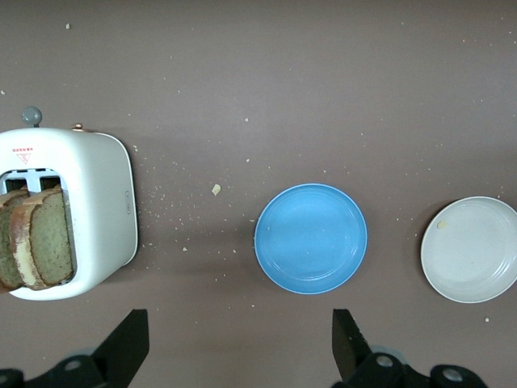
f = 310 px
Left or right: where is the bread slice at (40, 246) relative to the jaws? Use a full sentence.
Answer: Relative to the gripper, the bread slice at (40, 246) is on the left.
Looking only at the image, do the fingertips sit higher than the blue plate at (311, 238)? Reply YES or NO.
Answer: NO.
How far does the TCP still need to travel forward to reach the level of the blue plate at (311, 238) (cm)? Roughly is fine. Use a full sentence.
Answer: The approach-axis offset between the TCP and the blue plate at (311, 238) is 40 centimetres.
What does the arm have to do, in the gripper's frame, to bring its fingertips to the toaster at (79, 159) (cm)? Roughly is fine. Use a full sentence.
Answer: For the jaws to reach the toaster at (79, 159), they need to travel 22 centimetres left, 9 centimetres up and 23 centimetres forward.
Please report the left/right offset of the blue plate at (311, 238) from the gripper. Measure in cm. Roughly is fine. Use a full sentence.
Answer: To line the gripper up with the blue plate at (311, 238), it needs to move 10 centimetres right.
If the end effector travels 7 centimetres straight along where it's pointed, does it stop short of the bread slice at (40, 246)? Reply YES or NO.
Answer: YES
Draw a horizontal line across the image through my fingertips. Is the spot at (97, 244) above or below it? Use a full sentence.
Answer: The spot at (97, 244) appears above the fingertips in the image.
